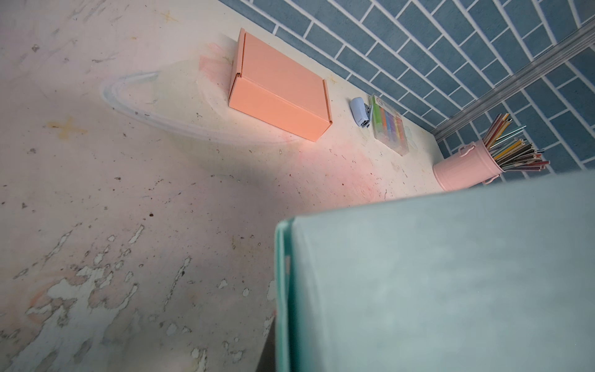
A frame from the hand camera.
the spot at pixel (538, 55) distance to camera - 21.7 in
depth reading for the spot at pixel (88, 185) - 6.8 in
farther of the spot at pixel (190, 39) and the spot at pixel (465, 35) - the spot at pixel (465, 35)
the spot at pixel (344, 122) camera depth - 17.1 in
camera depth of the spot at pixel (189, 231) - 7.8 in
lens-to-spot at pixel (264, 233) distance - 9.3 in
